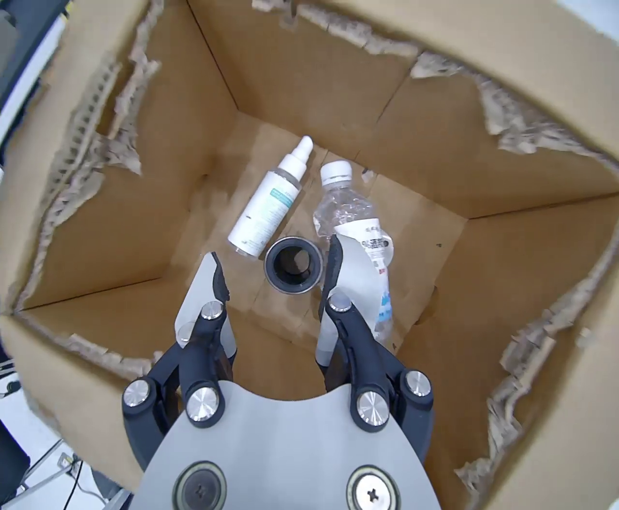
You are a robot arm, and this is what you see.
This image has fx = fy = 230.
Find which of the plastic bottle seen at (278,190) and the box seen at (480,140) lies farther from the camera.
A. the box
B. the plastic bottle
B. the plastic bottle
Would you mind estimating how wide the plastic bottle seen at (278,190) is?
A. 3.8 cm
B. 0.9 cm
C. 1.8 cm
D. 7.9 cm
A. 3.8 cm
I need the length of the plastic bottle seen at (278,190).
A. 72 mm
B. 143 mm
B. 143 mm
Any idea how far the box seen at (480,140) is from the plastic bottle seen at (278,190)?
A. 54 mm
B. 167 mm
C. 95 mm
B. 167 mm
